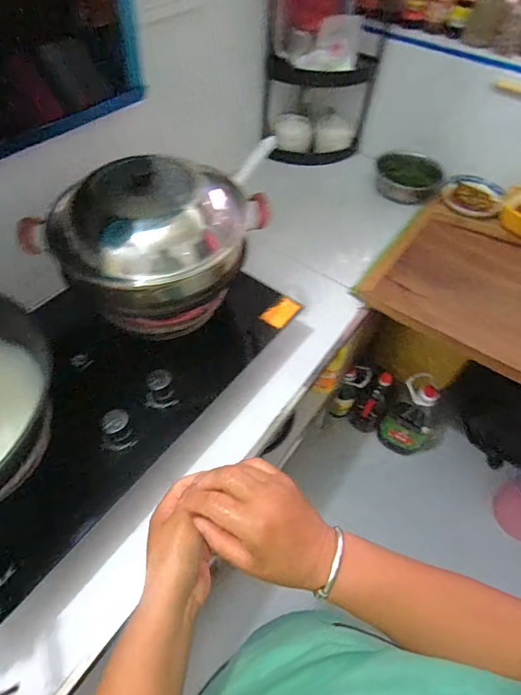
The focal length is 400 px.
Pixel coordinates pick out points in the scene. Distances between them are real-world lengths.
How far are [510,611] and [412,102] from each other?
1.400 meters

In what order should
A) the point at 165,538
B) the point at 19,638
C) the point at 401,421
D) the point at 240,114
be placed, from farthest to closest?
the point at 401,421, the point at 240,114, the point at 19,638, the point at 165,538

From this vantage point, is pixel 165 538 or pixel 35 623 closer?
pixel 165 538

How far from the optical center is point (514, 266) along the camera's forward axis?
3.488 ft

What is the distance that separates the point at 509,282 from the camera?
1053mm

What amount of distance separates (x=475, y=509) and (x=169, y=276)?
1.620m

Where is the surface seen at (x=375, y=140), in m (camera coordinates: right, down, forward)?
(0.397, -0.711, 1.372)

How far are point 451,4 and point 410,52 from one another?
0.454 ft

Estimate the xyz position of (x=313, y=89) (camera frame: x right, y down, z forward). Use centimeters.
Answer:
(16.3, -79.5, 123.0)

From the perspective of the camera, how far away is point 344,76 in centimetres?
120.9

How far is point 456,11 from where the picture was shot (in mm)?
1053

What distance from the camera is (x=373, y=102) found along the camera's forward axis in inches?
50.45

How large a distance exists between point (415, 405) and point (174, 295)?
3.253 ft

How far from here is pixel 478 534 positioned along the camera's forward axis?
162.8 centimetres

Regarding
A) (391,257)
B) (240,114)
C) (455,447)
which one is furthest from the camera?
(455,447)

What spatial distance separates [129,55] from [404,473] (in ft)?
5.590

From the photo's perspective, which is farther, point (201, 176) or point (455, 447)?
point (455, 447)

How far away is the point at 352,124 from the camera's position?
1.330 m

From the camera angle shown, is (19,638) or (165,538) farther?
(19,638)

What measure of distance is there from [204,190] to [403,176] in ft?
3.073

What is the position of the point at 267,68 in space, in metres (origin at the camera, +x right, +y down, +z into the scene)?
(0.019, -0.813, 1.163)

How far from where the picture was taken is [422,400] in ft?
4.355

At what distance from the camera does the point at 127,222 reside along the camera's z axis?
0.632 metres
